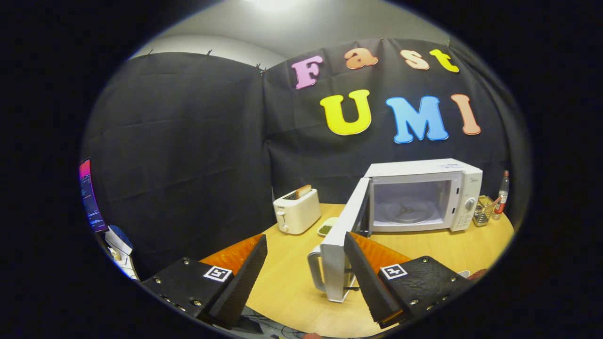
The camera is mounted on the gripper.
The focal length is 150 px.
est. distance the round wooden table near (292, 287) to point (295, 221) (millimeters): 295
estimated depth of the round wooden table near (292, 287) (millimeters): 294
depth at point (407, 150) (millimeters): 695
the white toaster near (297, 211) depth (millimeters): 555
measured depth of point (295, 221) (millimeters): 559
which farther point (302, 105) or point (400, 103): point (302, 105)
